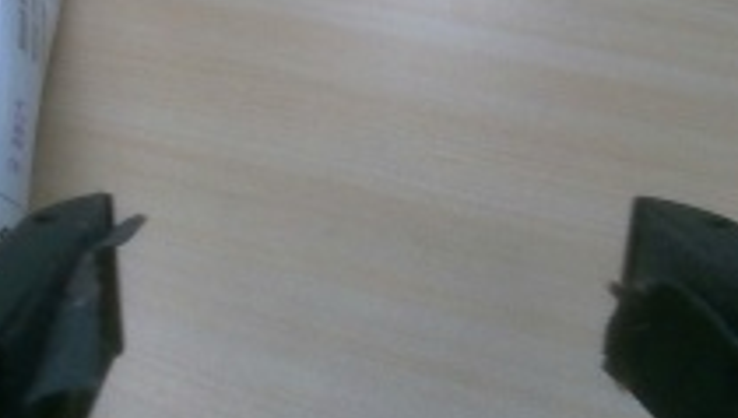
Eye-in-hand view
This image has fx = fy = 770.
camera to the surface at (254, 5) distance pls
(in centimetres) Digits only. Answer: 21.8
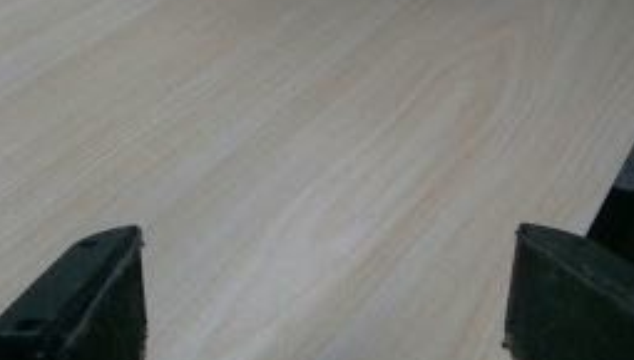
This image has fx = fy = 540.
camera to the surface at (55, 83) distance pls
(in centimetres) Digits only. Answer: 19.9
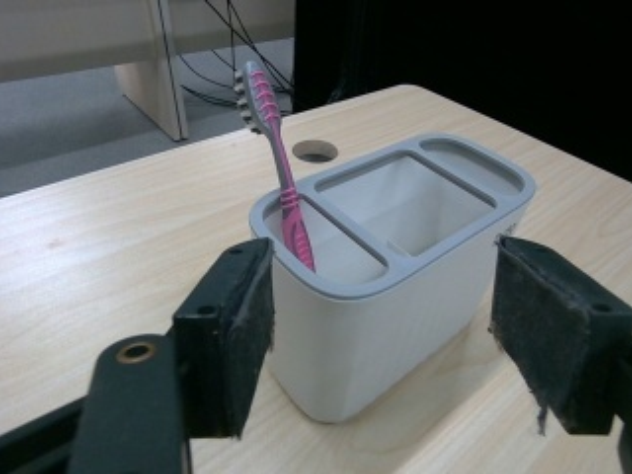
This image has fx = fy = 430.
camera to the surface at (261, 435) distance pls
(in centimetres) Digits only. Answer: 23.0
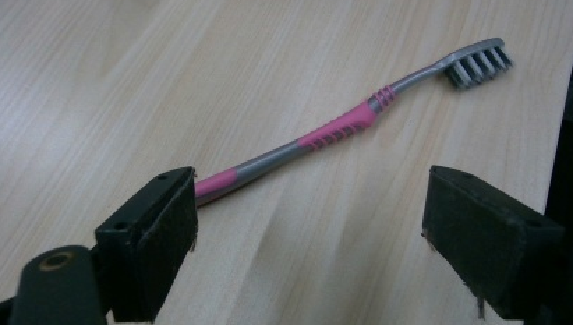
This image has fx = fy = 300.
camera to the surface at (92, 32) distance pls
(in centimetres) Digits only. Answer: 20.7
